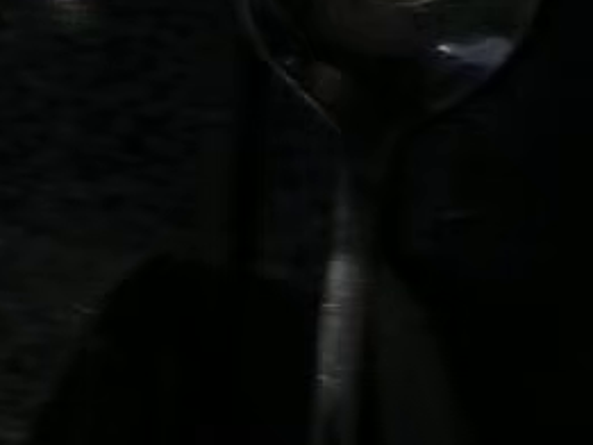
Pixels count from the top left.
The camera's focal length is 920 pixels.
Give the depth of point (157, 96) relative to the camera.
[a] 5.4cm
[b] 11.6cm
[b] 11.6cm
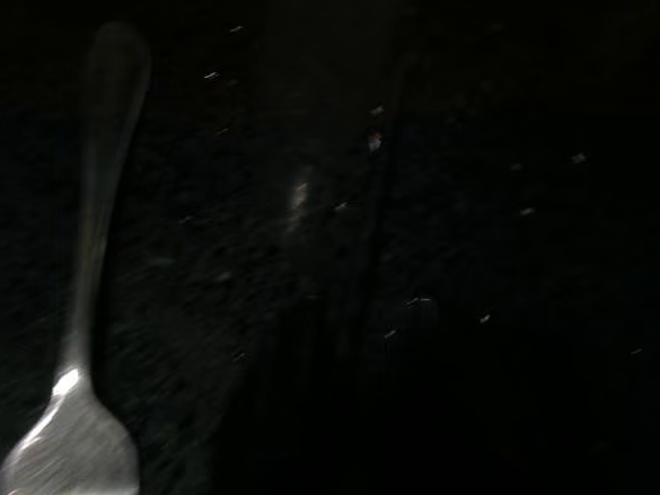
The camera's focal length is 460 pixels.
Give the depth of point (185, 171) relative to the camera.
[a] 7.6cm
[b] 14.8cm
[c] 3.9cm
[b] 14.8cm
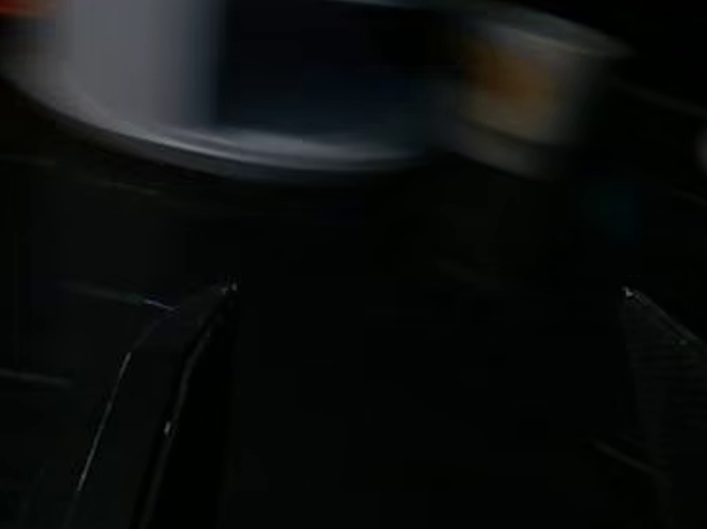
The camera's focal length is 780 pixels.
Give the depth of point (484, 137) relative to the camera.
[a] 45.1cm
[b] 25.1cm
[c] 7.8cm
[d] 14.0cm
[a] 45.1cm
